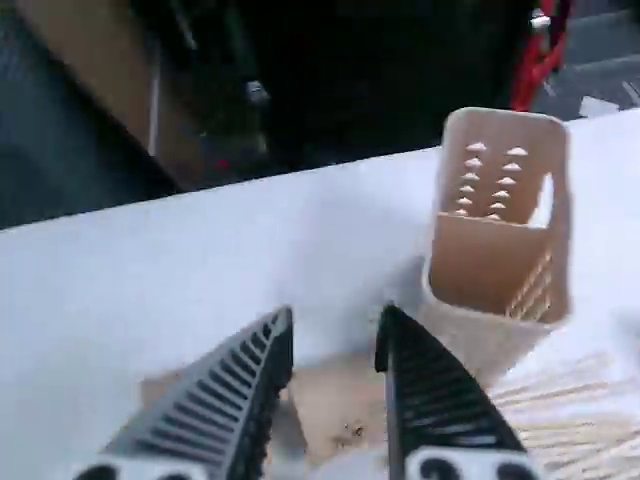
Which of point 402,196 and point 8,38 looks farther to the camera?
point 8,38

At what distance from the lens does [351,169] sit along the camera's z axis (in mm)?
491

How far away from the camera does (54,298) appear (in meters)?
0.44

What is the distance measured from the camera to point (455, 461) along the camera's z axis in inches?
2.89

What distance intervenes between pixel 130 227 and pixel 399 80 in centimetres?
43.6

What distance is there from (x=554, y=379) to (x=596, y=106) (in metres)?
1.41

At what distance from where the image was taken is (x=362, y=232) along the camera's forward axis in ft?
1.47

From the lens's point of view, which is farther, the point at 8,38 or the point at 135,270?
the point at 8,38

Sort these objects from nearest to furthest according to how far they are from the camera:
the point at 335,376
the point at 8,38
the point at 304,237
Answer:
the point at 335,376, the point at 304,237, the point at 8,38

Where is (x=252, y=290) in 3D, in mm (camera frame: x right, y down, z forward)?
(-63, 47, 427)

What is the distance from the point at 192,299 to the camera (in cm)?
42.8

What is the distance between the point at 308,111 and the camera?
27.17 inches

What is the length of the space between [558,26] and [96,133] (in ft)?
4.40

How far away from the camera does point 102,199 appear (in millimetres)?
1039

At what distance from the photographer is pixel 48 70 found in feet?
2.93

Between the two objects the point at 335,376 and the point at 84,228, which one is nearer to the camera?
the point at 335,376

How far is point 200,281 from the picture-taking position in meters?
0.44

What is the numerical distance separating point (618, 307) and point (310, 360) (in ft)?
0.88

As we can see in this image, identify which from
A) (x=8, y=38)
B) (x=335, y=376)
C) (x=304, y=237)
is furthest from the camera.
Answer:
(x=8, y=38)

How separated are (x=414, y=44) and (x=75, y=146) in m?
0.74

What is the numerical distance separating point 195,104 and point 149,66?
321mm

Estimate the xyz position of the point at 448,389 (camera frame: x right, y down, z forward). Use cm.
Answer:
(2.7, 3.1, 9.4)

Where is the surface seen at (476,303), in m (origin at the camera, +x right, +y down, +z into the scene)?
(0.138, 0.055, 0.399)
